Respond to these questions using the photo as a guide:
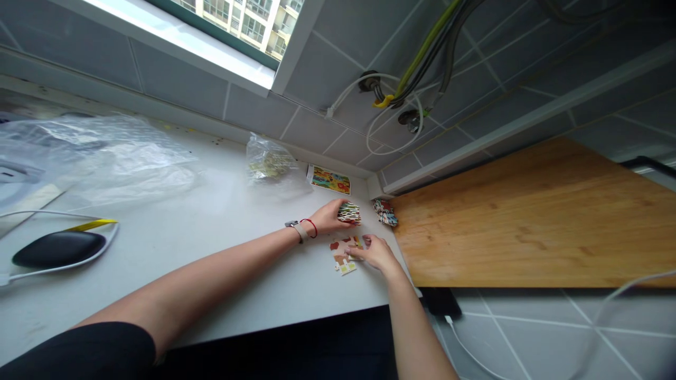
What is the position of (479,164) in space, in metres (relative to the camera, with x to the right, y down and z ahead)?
(0.441, -0.082, 0.493)

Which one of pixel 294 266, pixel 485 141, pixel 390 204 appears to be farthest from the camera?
pixel 390 204

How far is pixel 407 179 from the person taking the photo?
22.68 inches

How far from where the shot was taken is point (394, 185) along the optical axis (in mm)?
608

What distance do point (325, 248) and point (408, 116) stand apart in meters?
0.513

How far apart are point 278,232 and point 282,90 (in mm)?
405

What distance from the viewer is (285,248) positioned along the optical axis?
0.312 metres

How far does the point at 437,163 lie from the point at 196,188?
627 mm

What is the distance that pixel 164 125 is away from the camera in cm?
39.1

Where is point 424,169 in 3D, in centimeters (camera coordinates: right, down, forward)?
(29.4, -6.6, 52.6)

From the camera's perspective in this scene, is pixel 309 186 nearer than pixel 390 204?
Yes

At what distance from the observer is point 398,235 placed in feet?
1.865

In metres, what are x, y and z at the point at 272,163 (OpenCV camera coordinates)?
(-0.168, -0.078, 0.453)

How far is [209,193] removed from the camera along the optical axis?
351mm

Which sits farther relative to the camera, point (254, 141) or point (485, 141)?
point (485, 141)

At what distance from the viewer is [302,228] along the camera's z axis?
0.347 meters

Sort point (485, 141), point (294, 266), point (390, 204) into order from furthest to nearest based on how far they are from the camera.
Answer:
point (390, 204) > point (485, 141) > point (294, 266)

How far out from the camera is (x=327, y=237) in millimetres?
434

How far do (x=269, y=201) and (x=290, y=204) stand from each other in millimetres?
57

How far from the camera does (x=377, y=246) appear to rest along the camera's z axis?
1.283 feet

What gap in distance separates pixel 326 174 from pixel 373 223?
286mm

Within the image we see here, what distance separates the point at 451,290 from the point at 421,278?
0.259 ft
